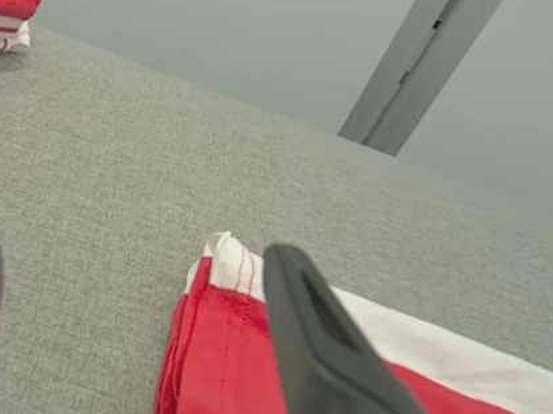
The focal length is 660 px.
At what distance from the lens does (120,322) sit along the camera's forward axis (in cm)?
22.6

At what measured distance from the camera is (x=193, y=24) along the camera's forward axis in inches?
28.08

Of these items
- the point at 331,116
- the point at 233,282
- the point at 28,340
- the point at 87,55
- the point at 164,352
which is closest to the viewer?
the point at 28,340

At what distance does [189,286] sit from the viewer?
0.809 ft

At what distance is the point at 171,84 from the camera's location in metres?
0.428

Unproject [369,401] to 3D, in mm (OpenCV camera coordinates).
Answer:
(11, 23, 81)

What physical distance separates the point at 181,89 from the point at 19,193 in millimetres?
190

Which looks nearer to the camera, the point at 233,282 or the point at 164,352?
the point at 164,352

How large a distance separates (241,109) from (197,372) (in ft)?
0.852

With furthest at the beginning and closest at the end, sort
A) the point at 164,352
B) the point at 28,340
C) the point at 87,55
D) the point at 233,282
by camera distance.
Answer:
the point at 87,55 > the point at 233,282 > the point at 164,352 > the point at 28,340

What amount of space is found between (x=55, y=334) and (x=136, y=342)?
0.096 ft

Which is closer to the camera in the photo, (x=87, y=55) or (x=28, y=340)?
(x=28, y=340)

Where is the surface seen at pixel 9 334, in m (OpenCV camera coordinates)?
(-0.086, 0.042, 0.199)

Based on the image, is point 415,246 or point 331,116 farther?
point 331,116

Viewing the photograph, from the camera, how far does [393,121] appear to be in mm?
800

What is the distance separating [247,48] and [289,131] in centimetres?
32.0

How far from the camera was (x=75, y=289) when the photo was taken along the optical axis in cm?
22.8

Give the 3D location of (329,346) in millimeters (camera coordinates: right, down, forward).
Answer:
(7, 18, 87)

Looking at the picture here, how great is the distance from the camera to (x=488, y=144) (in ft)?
2.677

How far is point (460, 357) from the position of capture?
276 mm

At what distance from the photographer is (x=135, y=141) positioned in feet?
1.088

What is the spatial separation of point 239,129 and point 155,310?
18.7cm

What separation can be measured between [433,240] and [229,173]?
4.66 inches
